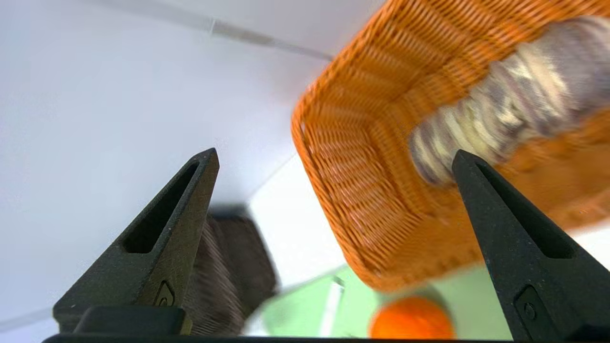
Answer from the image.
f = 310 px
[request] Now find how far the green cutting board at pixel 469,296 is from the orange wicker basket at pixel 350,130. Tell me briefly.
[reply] Roughly 20.1 centimeters in a straight line.
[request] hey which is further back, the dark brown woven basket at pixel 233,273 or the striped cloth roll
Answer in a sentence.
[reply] The dark brown woven basket sits farther back.
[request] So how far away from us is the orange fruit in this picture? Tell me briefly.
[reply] Roughly 28.1 centimeters.
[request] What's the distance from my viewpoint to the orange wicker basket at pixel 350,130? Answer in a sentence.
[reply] The orange wicker basket at pixel 350,130 sits about 34.0 centimeters away.
